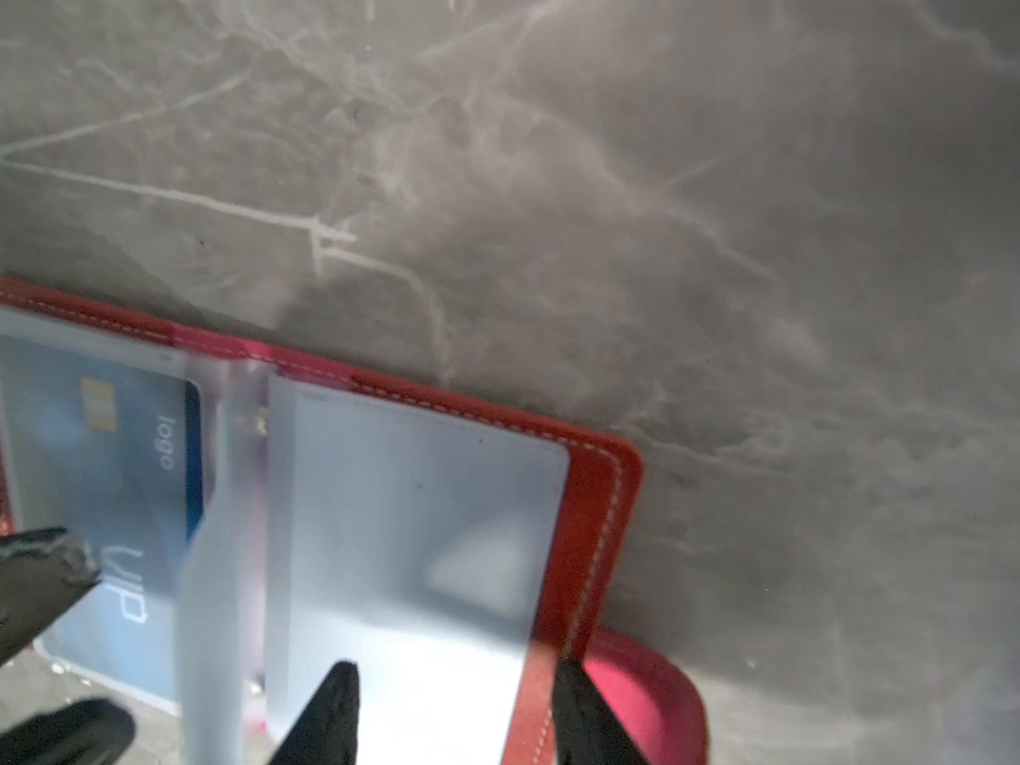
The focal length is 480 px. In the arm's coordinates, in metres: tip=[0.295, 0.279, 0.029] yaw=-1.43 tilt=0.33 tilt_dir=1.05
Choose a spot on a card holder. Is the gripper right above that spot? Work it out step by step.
Card holder: at (409, 525)
Spot straight below the gripper: (459, 641)
Offset right in the image ≈ -0.010 m
Offset up in the image ≈ 0.026 m
Image right, in the arm's axes = (cos(yaw), sin(yaw)) = (cos(-1.43), sin(-1.43)) = (0.140, -0.990)
Image up, in the arm's axes = (-sin(yaw), cos(yaw)) = (0.990, 0.140)
Move = offset right · image right + offset up · image up = -0.010 · (0.140, -0.990) + 0.026 · (0.990, 0.140) = (0.024, 0.014) m
New position = tip + move = (0.295, 0.279) + (0.024, 0.014) = (0.319, 0.293) m
Distance to move = √(0.024² + 0.014²) = 0.028 m
Lined up (within 0.02 m)? 0.028 ≥ 0.02, so no
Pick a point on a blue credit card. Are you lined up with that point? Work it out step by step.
Blue credit card: at (101, 424)
Spot straight below the gripper: (459, 641)
Offset right in the image ≈ -0.084 m
Offset up in the image ≈ 0.043 m
Image right, in the arm's axes = (cos(yaw), sin(yaw)) = (cos(-1.43), sin(-1.43)) = (0.140, -0.990)
Image up, in the arm's axes = (-sin(yaw), cos(yaw)) = (0.990, 0.140)
Move = offset right · image right + offset up · image up = -0.084 · (0.140, -0.990) + 0.043 · (0.990, 0.140) = (0.031, 0.089) m
New position = tip + move = (0.295, 0.279) + (0.031, 0.089) = (0.326, 0.368) m
Distance to move = √(0.031² + 0.089²) = 0.094 m
Lined up (within 0.02 m)? 0.094 ≥ 0.02, so no
